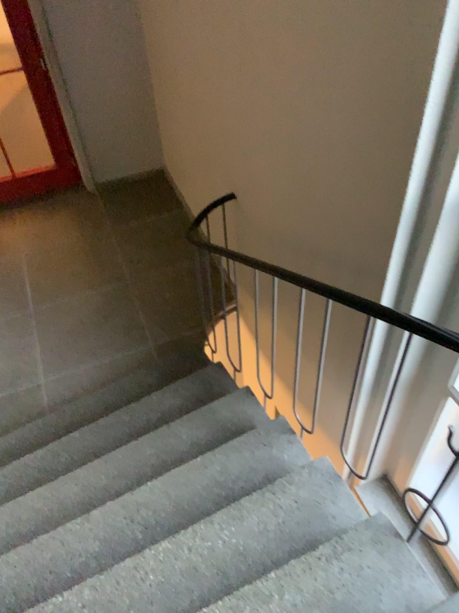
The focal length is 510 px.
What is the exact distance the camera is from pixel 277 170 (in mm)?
2285

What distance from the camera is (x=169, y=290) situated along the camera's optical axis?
149 inches

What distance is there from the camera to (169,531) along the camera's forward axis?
2.01 meters

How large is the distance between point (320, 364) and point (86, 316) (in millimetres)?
1921

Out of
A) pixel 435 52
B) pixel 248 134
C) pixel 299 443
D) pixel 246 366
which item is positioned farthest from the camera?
pixel 246 366

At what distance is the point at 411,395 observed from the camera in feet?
7.03

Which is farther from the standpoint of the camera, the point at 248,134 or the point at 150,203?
the point at 150,203

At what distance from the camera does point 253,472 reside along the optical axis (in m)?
2.15

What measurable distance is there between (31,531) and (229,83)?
7.34ft

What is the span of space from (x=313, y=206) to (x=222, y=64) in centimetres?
102

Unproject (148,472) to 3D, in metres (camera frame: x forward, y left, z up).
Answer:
(2.32, 0.36, -0.78)

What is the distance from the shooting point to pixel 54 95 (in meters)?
4.22

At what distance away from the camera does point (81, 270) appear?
4016 mm

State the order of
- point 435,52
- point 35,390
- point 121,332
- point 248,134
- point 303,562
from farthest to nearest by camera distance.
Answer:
point 121,332, point 35,390, point 248,134, point 303,562, point 435,52

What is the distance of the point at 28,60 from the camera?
399 centimetres

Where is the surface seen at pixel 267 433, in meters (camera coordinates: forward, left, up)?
(2.34, -0.18, -0.61)

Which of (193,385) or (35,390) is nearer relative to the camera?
(193,385)

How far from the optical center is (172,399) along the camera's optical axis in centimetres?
282

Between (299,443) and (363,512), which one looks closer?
(363,512)

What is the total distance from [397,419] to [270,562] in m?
0.86

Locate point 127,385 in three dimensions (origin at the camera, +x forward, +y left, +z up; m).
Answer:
(3.12, 0.62, -0.52)

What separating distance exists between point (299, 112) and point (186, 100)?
1776 millimetres

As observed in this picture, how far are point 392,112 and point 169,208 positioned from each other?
3282 millimetres
